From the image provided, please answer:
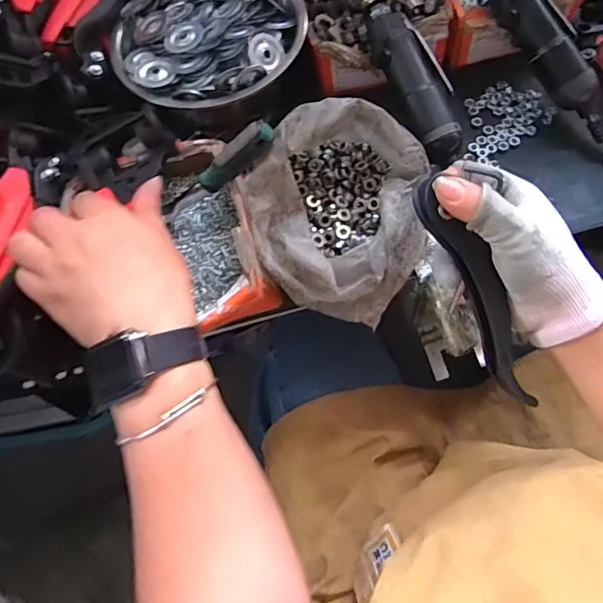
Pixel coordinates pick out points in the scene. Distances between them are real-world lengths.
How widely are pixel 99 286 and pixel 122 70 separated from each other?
23.7 cm

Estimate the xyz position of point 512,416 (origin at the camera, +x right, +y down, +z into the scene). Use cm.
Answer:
(23.7, 12.1, 55.1)

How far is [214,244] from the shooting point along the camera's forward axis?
40.5 cm

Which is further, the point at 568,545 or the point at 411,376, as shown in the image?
the point at 411,376

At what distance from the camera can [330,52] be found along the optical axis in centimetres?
39.9

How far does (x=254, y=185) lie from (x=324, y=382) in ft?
0.855

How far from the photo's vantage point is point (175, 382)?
290mm

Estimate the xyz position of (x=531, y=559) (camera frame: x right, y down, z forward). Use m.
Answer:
(0.119, 0.127, 0.265)

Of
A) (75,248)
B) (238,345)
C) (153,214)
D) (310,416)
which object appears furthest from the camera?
(238,345)

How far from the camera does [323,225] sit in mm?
399

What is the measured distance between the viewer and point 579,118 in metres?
0.406

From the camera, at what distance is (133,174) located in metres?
0.380

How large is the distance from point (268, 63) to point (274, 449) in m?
0.375

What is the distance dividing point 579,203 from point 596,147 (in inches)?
2.33

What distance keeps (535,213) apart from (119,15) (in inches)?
16.89

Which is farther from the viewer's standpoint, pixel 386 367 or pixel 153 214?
pixel 386 367

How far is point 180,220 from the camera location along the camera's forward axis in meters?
0.418

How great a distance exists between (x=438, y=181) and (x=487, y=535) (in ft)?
0.657

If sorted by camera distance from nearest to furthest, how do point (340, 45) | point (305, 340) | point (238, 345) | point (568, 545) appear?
point (568, 545) → point (340, 45) → point (305, 340) → point (238, 345)

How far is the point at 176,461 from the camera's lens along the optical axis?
0.972 ft

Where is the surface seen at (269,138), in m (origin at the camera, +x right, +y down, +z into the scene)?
(-0.024, -0.124, 0.344)

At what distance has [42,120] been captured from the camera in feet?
1.383

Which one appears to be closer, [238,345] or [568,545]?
[568,545]
